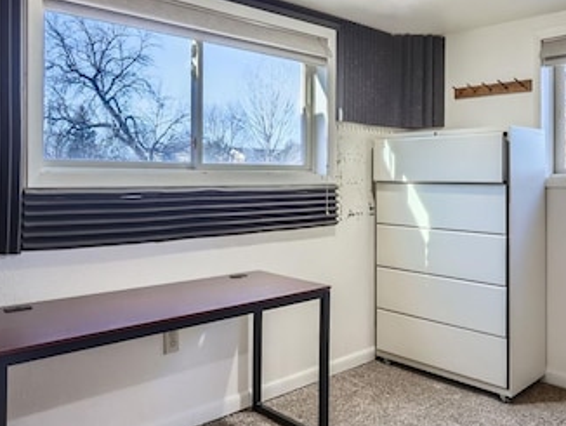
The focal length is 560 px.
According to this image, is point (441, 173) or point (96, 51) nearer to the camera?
point (96, 51)

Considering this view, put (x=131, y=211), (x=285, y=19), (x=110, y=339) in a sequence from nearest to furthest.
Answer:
(x=110, y=339) < (x=131, y=211) < (x=285, y=19)

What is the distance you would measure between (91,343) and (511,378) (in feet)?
6.93

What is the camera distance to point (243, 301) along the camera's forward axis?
2.35 metres

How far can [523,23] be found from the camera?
3134 millimetres

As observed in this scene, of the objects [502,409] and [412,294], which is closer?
[502,409]

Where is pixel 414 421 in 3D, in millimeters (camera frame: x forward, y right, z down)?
(2777, 664, 1034)

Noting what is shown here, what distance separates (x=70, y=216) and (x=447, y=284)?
1.99 meters

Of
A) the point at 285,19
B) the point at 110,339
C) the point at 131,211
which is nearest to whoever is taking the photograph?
the point at 110,339

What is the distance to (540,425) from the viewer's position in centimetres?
265

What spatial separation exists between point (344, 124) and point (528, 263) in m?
1.38

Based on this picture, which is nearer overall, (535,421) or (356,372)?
(535,421)

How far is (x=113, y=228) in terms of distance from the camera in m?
2.56

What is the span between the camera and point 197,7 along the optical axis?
2747mm

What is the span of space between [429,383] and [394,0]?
221 centimetres

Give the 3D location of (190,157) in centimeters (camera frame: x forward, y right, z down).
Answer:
(290, -45, -29)

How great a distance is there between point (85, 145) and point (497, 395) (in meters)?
2.44

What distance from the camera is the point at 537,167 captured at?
3013 millimetres

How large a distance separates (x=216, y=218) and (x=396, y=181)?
1.19m

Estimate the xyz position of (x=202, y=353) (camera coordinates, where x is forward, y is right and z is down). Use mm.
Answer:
(2899, -372, 683)

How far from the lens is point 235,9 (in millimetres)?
2875

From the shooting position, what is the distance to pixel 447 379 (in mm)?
3266

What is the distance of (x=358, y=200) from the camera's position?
3550 mm
